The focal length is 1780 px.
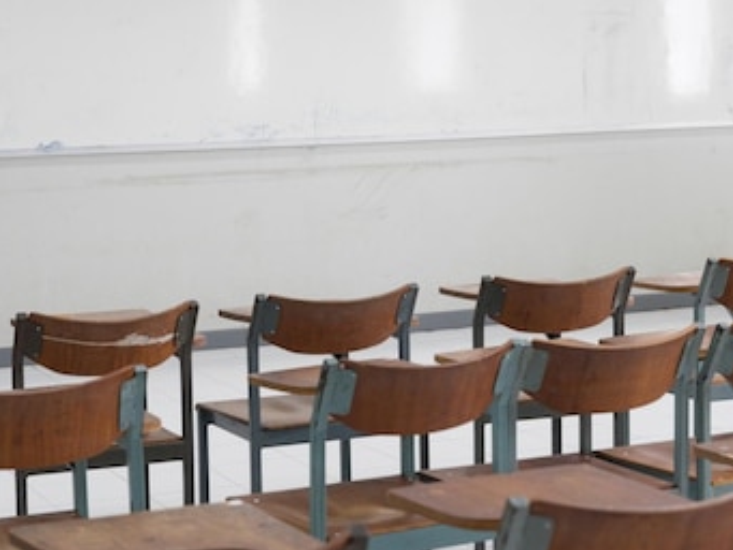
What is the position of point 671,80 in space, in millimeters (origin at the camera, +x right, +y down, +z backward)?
(1693, -1080, -9935)

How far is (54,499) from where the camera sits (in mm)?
5696

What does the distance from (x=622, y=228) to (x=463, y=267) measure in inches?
40.5

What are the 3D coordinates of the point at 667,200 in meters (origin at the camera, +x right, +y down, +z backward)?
(1.69, -0.42, -10.07)

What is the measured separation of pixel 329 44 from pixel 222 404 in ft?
15.0

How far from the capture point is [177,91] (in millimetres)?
8663

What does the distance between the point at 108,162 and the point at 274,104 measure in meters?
0.90

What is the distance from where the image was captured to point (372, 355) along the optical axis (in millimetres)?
8549

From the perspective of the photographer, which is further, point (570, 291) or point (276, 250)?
point (276, 250)

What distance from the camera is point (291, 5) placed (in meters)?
8.86

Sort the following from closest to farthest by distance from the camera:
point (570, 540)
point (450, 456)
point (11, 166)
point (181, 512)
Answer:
point (570, 540) → point (181, 512) → point (450, 456) → point (11, 166)

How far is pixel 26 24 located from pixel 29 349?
13.3 ft

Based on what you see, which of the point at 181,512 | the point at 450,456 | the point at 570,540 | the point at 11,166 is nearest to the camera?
the point at 570,540

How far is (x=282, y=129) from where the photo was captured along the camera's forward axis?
8.94 meters

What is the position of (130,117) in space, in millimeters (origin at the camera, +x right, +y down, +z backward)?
(-1146, -766, -8583)

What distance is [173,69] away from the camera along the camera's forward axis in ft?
28.3

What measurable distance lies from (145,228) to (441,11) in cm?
193

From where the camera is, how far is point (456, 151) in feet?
30.9

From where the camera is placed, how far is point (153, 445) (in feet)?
15.1

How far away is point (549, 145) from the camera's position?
966 cm

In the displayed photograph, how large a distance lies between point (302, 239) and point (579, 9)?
1980 millimetres

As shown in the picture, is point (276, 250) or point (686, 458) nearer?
point (686, 458)

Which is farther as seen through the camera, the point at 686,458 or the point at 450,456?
the point at 450,456
